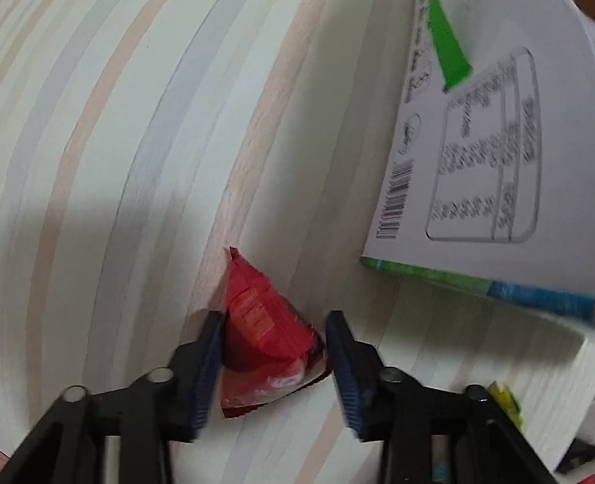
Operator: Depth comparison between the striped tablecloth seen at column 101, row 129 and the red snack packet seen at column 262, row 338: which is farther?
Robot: The striped tablecloth
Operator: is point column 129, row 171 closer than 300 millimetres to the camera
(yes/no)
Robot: Yes
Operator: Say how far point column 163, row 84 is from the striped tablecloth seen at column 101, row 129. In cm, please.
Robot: 4.5 centimetres
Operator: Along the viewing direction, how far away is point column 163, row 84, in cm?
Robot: 14.4 centimetres
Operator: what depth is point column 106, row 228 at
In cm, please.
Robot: 13.9 centimetres
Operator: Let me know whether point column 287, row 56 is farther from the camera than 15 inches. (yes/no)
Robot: No
